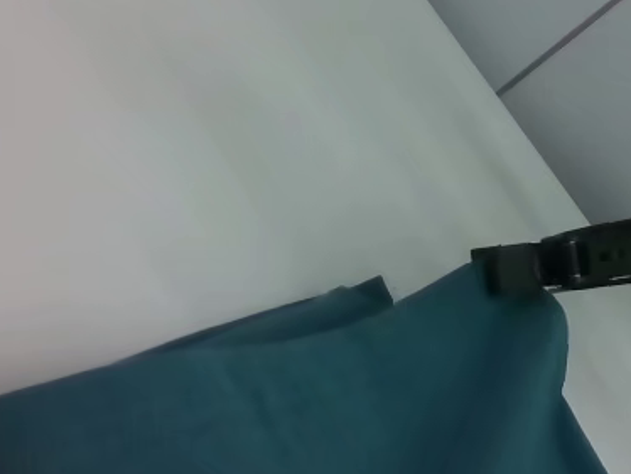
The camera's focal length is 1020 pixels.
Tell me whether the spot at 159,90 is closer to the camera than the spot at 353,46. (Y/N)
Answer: Y.
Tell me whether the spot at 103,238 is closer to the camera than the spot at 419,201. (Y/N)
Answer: Y.
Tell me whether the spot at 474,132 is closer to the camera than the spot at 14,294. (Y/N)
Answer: N.
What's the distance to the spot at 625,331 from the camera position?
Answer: 70.8 cm.
